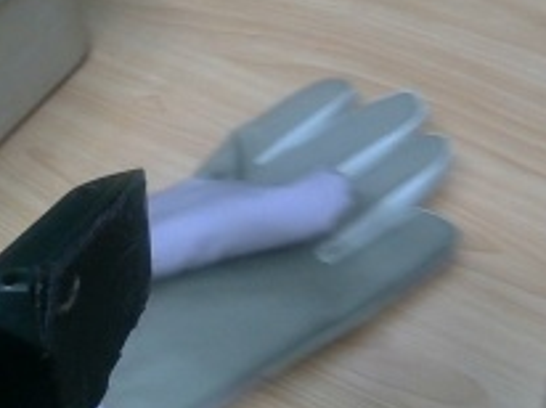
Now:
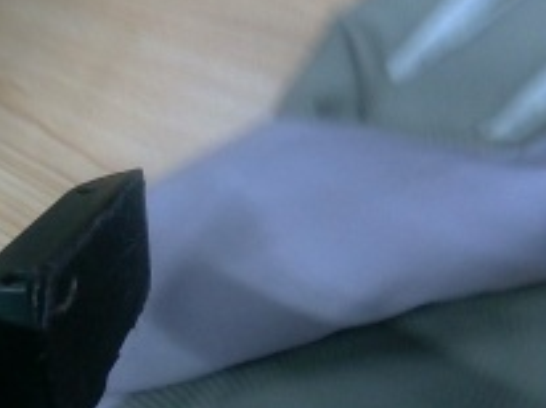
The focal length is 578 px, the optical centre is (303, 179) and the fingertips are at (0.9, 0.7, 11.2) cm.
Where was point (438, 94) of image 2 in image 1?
[281, 171]
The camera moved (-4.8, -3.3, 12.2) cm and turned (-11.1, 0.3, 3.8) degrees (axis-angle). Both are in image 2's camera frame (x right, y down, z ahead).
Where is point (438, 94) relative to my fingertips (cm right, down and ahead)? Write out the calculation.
Same point in image 1: (281, 171)
Lens distortion: small
With the camera's turn undone = (281, 171) rotated by (11.1, -0.3, -3.8) degrees = (273, 59)
Shift in x = 273 − 438 = -165 px
Pixels from centre = 273 − 303 = -30 px
Depth = (focal length × move right − pixels from centre × move ahead) / shift = (578 × (-4.8) − (-30) × 12.2) / (-165) = (-2774.4 − (-366)) / (-165) = -2408.4 / (-165) = 14.6 cm
Right of the camera = (x − centre x) × depth / focal length = (438 − 303) × 14.6 / 578 = 3.4 cm
Down from the camera = (y − centre y) × depth / focal length = (94 − 179) × 14.6 / 578 = -2.1 cm
From the fingertips = (right, down, depth) − fingertips = (3.4, -2.1, 14.6) − (0.9, 0.7, 11.2) = (2.5, -2.8, 3.4) cm
If I closed now, would that point be between the fingertips? no
